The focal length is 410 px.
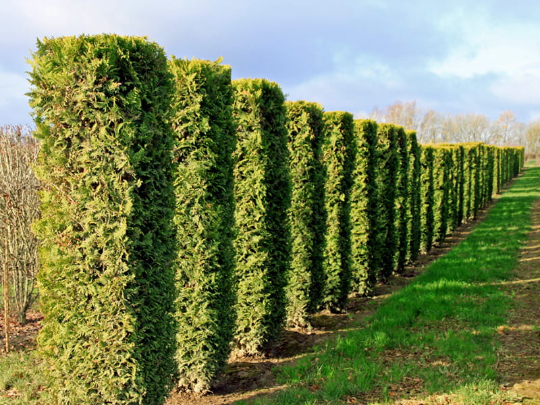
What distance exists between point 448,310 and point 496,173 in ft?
101

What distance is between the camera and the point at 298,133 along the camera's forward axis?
723 cm

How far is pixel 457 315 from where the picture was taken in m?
7.34

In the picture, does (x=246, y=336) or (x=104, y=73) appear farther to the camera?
(x=246, y=336)

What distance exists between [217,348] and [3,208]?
5321 mm

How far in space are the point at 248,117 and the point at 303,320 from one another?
142 inches

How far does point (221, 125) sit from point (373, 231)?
221 inches

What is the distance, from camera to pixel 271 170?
5969 millimetres

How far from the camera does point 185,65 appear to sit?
16.0 ft

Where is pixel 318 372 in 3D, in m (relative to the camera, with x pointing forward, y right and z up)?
(5.23, 0.63, -2.17)

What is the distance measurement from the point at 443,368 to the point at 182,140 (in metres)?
4.48

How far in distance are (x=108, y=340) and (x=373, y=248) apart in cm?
699

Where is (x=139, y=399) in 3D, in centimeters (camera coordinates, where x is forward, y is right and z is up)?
(364, -116, -176)

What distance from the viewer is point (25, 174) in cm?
749

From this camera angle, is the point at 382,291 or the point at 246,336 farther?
the point at 382,291

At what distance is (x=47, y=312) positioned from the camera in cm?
366

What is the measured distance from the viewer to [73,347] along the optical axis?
362 cm

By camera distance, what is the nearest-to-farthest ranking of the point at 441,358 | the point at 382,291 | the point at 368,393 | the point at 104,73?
1. the point at 104,73
2. the point at 368,393
3. the point at 441,358
4. the point at 382,291

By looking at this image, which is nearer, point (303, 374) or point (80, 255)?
point (80, 255)

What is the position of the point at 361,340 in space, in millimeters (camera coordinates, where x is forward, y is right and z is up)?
(6297, 1409, -2126)

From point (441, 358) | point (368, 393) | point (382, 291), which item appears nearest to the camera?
point (368, 393)

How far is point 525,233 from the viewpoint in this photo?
51.9ft

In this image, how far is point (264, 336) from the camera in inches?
236
